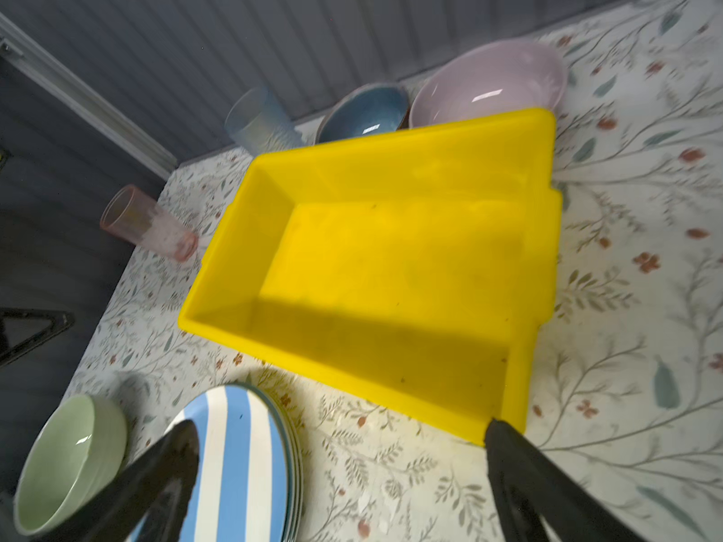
> The yellow plastic bin @ (376, 275) vs. the lilac bowl @ (511, 74): which is farther from the gripper fingertips?
the lilac bowl
> which way does the blue-white striped plate @ (237, 506) need to move to get to the yellow plastic bin @ (376, 275)? left or right?
right
> On screen, must the blue-white striped plate @ (237, 506) move down or up to reach the yellow plastic bin @ (376, 275)?
up
